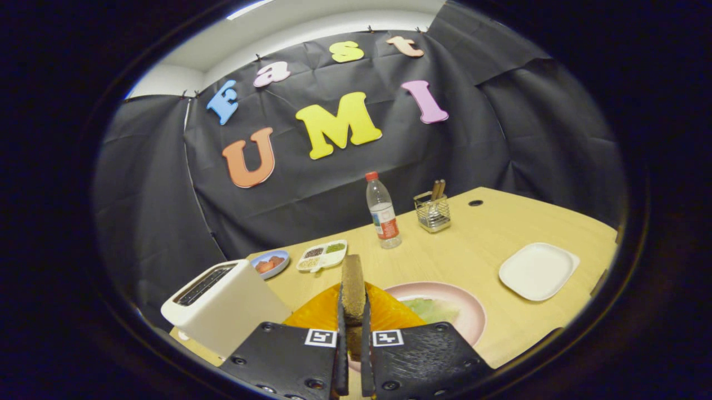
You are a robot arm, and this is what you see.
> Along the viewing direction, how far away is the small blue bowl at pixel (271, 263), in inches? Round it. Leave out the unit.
21
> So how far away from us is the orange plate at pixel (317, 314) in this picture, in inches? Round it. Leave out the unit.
3
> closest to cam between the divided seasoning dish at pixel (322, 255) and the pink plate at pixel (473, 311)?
pink plate
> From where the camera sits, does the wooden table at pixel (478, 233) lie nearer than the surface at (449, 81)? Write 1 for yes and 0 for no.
1
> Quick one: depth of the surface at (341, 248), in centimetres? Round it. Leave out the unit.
55
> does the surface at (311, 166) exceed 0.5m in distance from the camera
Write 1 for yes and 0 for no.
1
